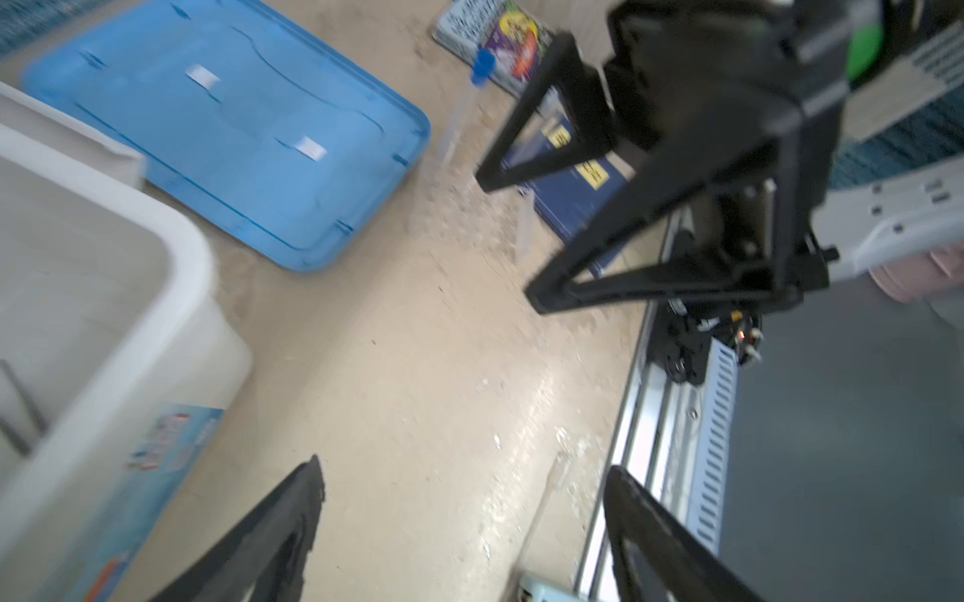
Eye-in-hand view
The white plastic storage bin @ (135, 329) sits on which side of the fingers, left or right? left
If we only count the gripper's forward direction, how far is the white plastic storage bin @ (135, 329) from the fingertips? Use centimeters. 5.2 centimeters
